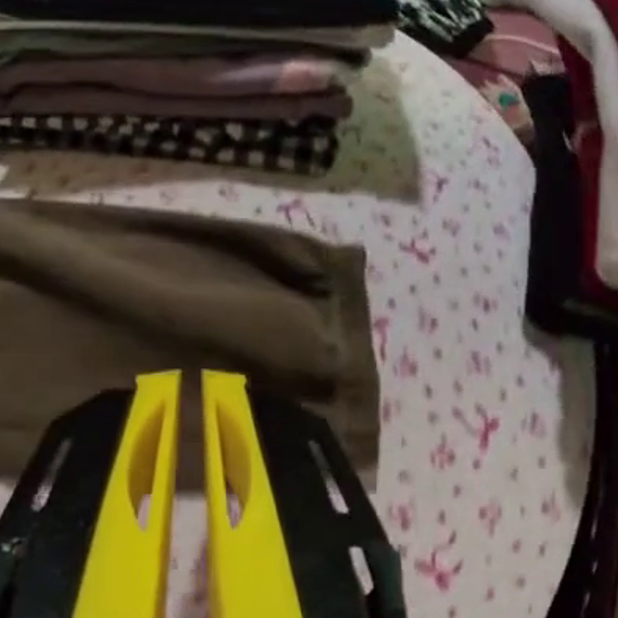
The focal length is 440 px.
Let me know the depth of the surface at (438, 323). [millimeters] 304 millimeters.
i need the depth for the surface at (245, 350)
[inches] Roughly 9.3 inches from the viewpoint.
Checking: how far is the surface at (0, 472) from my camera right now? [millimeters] Around 199 millimeters.
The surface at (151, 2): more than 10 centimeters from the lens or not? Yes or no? yes
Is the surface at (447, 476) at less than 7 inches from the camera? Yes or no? no
